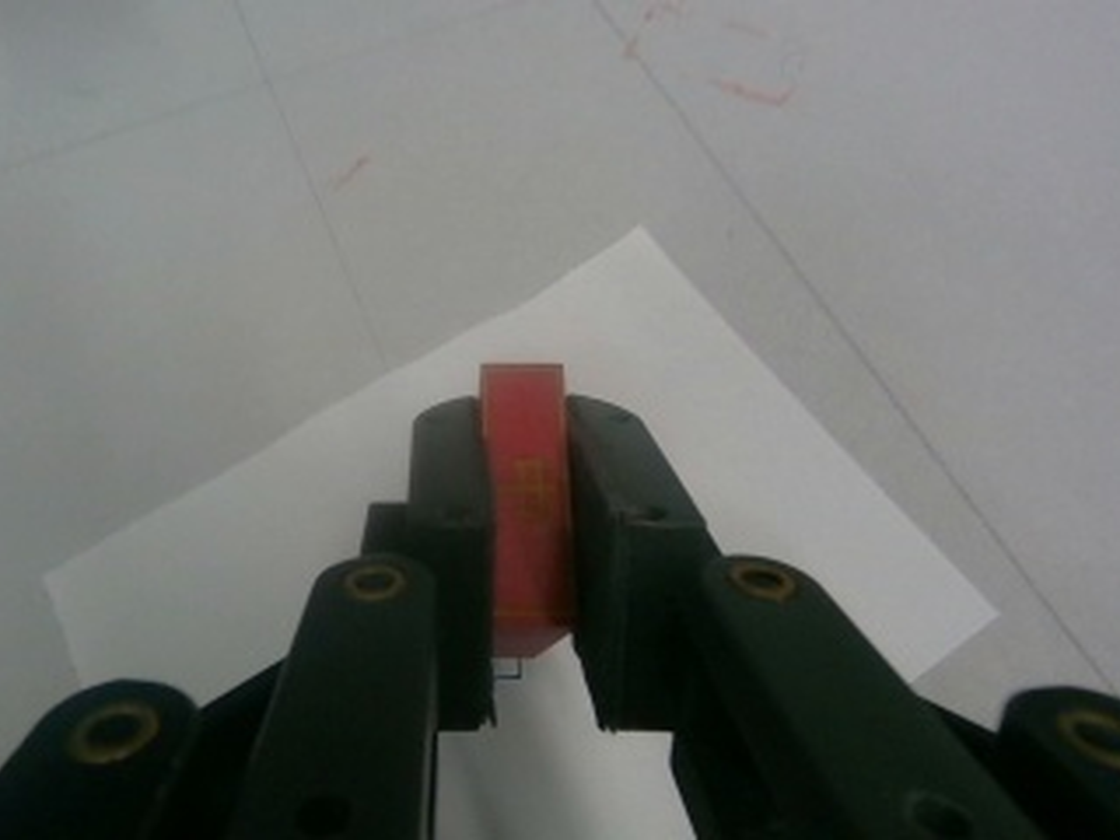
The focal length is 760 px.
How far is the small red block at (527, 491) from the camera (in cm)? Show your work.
Physical size ~ 3.9 cm
Endpoints: (521, 367), (536, 653)
Size in pixels = sqrt((536 - 521)**2 + (653 - 367)**2) = 286 px
Depth = focal length * physical size / size in pixels = 760 * 3.9 / 286 = 10.4 cm
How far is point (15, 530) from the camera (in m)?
0.152
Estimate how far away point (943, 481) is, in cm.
14.4
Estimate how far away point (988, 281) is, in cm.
16.3
